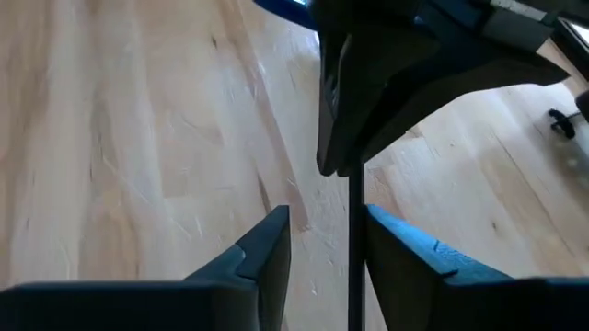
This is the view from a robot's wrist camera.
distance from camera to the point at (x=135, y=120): 20.1 cm.
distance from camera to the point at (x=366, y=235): 9.6 cm.
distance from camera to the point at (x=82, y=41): 21.8 cm.
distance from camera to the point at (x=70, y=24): 22.2 cm.
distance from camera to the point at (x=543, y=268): 23.6 cm.
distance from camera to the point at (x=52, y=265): 15.2 cm.
